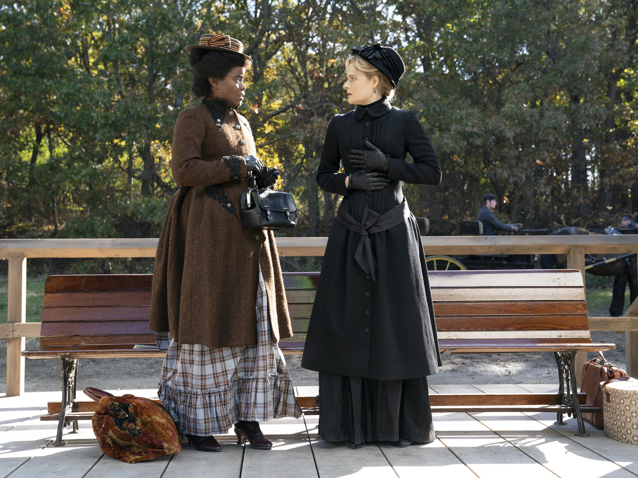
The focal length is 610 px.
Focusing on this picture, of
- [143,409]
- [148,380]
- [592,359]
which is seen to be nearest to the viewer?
[143,409]

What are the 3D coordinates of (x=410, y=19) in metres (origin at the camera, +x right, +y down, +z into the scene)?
(2.04, -4.89, 13.73)

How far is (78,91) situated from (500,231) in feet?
25.8

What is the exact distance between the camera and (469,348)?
288 centimetres

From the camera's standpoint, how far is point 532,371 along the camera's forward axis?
5791 mm

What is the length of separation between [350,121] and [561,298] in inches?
56.1

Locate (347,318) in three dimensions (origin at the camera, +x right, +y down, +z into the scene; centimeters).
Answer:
(12, 34, 263)

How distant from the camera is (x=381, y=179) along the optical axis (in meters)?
2.69

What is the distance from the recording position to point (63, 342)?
9.72 ft

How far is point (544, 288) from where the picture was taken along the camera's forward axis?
3.18 metres

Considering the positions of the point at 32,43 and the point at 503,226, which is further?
the point at 32,43

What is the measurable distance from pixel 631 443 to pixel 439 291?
3.59 ft

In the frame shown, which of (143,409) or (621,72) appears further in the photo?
(621,72)

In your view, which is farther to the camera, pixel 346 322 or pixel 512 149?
pixel 512 149

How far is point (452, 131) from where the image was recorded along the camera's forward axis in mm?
12080

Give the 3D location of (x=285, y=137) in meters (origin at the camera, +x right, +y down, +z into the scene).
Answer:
(-0.66, -2.03, 12.23)

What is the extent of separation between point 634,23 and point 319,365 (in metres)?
14.5

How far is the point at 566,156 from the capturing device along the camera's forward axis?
45.2 ft

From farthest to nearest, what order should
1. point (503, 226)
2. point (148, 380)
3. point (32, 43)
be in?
1. point (32, 43)
2. point (503, 226)
3. point (148, 380)

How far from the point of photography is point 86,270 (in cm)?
1279

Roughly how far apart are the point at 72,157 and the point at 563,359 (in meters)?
11.3

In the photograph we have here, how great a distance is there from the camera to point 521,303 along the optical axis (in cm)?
316

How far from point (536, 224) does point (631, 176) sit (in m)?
2.19
